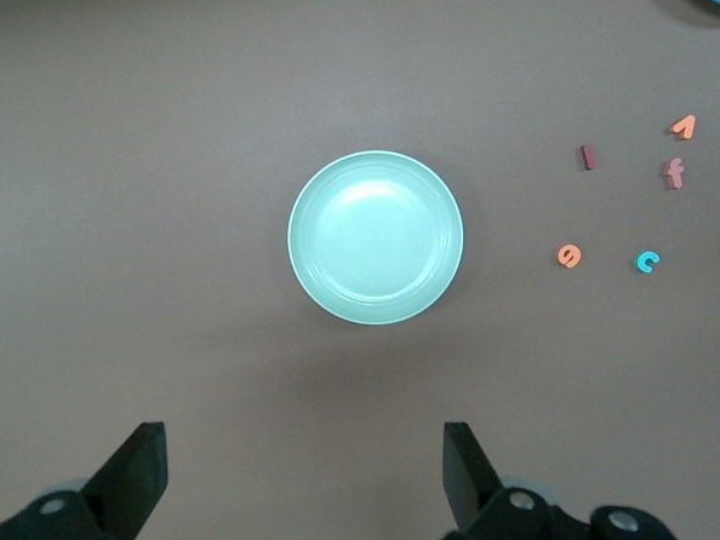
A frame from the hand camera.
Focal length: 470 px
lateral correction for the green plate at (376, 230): Right.
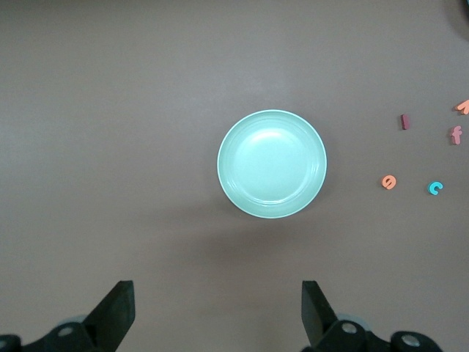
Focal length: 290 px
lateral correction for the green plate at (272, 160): Right.
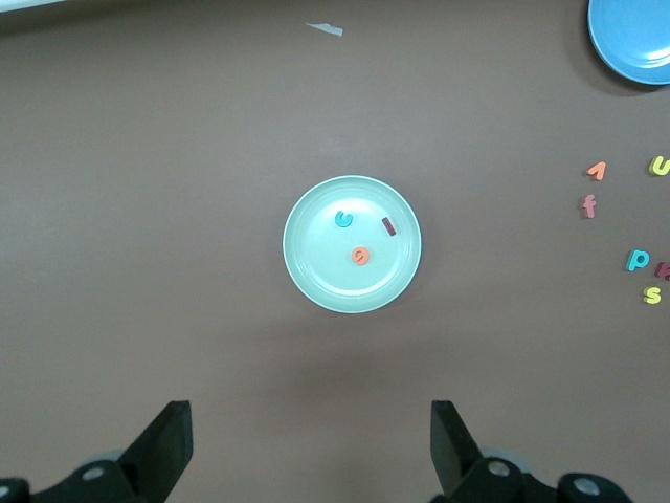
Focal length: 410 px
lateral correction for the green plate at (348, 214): Right.
